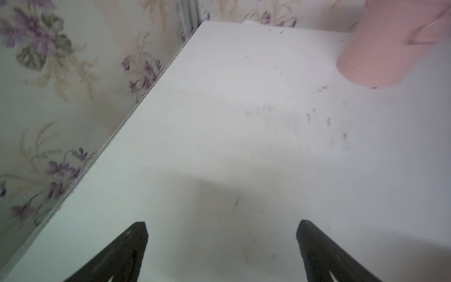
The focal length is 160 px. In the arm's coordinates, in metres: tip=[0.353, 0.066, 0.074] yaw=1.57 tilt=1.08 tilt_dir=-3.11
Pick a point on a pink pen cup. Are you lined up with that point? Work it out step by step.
Pink pen cup: pixel (390, 48)
Where the gripper would land if it went straight down: (227, 239)
Error right in the picture ~ 0.209 m
Error up in the picture ~ 0.184 m
Picture right, in the arm's axes = (cos(yaw), sin(yaw)) = (cos(1.57), sin(1.57)) = (0.001, 1.000)
Picture up, in the arm's axes = (-sin(yaw), cos(yaw)) = (-1.000, 0.001)
Move = error right * picture right + error up * picture up = 0.209 * (0.001, 1.000) + 0.184 * (-1.000, 0.001) = (-0.184, 0.209) m
New position = tip + move = (0.353, 0.066) + (-0.184, 0.209) = (0.169, 0.275) m
Length of the move = sqrt((-0.184)**2 + 0.209**2) = 0.278 m
Lined up (within 0.02 m)? 0.278 >= 0.02, so no
